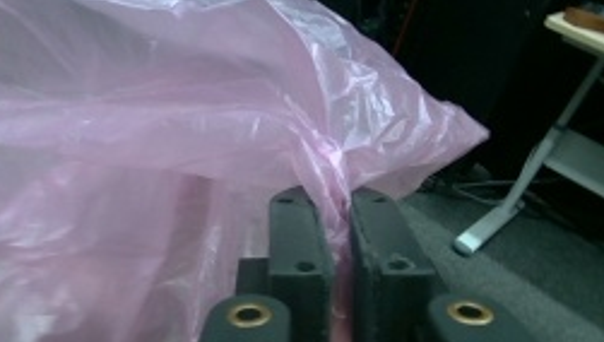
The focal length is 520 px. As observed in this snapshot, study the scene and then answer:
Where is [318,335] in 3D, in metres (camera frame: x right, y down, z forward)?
(0.002, 0.024, 0.076)

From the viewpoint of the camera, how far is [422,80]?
6.196 feet

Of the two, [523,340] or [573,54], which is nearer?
[523,340]

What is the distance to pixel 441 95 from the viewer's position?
5.900 feet

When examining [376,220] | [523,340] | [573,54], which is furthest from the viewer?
[573,54]

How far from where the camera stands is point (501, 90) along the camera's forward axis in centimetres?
154.8

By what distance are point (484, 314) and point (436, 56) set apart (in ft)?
6.034

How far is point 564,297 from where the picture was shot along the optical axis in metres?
1.616

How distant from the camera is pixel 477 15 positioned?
1.631 metres

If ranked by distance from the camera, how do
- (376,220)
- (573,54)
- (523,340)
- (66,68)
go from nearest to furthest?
(523,340) → (376,220) → (66,68) → (573,54)

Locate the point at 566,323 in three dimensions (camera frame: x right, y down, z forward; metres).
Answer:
(0.763, 0.443, 1.520)

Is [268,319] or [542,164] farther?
[542,164]

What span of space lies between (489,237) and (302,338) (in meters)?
1.811

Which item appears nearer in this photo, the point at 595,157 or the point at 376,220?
the point at 376,220

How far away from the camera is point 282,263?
0.079m

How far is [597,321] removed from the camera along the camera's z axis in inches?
61.69

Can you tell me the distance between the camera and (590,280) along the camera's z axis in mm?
1734

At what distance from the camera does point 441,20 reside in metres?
1.794

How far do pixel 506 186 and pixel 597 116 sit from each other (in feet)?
1.284

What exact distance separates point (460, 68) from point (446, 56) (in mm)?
89

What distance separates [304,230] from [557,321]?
5.441 feet

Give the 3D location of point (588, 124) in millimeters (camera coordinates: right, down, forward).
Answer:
(932, -152, 1740)
